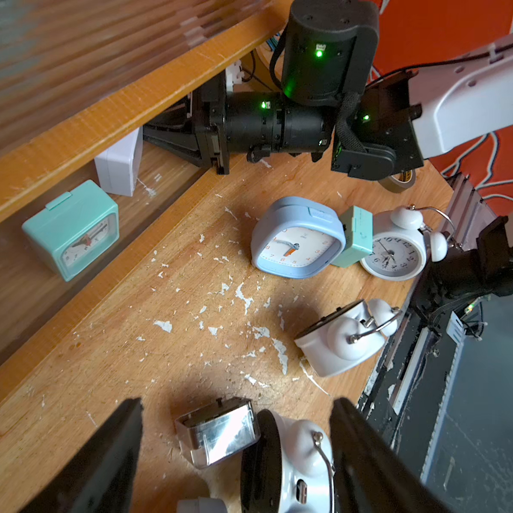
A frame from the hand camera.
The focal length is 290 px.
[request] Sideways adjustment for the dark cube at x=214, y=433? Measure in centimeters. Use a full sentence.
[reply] I need to move sideways to line up with the dark cube at x=214, y=433, and the move is 1.4 centimeters to the left.
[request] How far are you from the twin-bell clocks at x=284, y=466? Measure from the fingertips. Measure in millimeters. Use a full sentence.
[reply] The twin-bell clocks at x=284, y=466 is located 154 millimeters from the end effector's fingertips.
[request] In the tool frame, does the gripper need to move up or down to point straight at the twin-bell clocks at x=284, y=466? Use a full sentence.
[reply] In the end effector's frame, pointing straight at the twin-bell clocks at x=284, y=466 requires the gripper to move down.
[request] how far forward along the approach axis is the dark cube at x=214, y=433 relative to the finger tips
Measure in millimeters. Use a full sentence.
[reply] The gripper's remaining advance to be level with the dark cube at x=214, y=433 is 76 millimeters.
